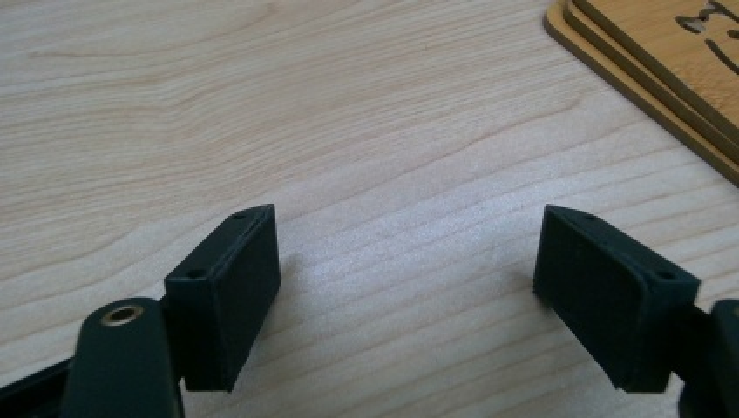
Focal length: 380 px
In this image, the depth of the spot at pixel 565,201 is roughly 11.5 centimeters.
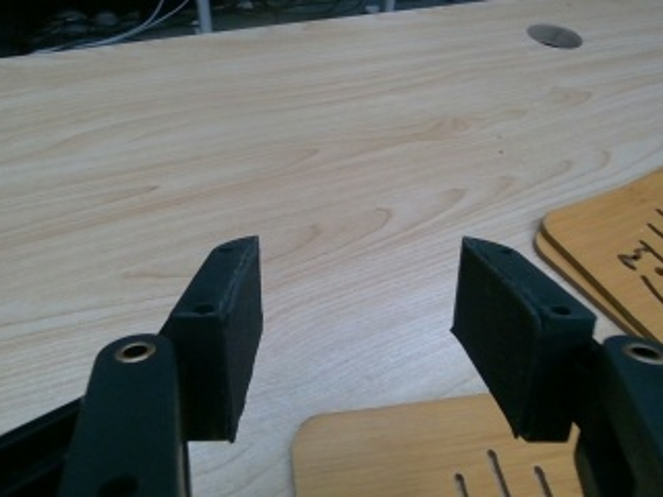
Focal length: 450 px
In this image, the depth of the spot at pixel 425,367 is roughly 19.2 centimeters.
